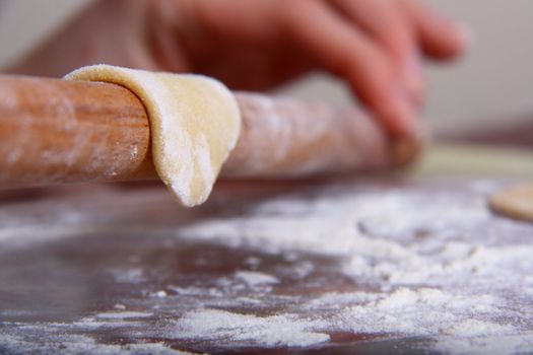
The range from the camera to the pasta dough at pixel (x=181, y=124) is 12.5in.
